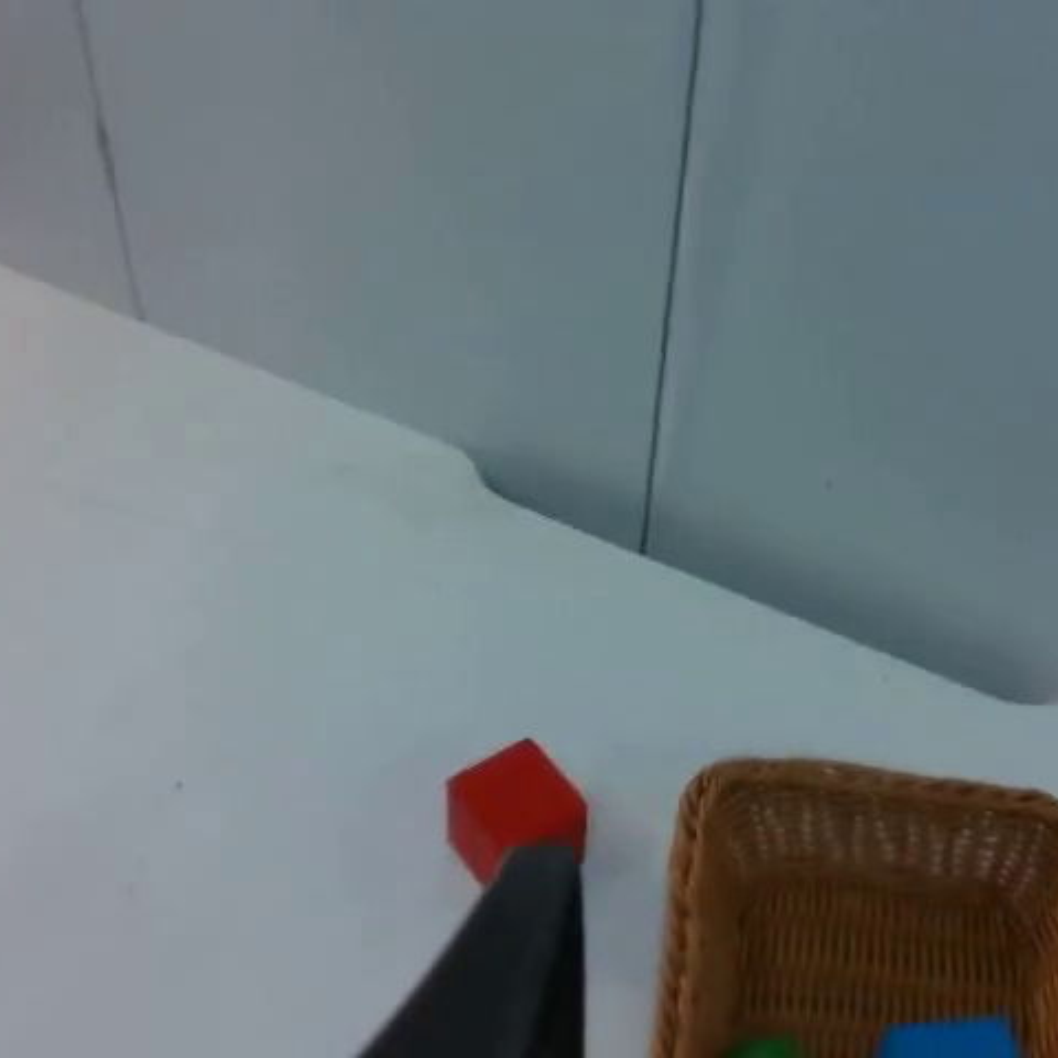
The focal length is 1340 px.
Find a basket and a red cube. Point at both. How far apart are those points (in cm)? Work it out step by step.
Basket: pixel (693, 926), depth ≈ 55.6 cm
Red cube: pixel (516, 805), depth ≈ 61.1 cm
Difference in the image plane ≈ 8.8 cm
Depth difference = 61.1 - 55.6 = 5.5 cm
Total distance = sqrt(difference in the image plane^2 + depth difference^2) = sqrt(8.8^2 + 5.5^2) = 10.4 cm
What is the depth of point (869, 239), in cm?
65.0
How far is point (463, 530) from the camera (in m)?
0.827
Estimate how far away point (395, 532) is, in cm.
82.0
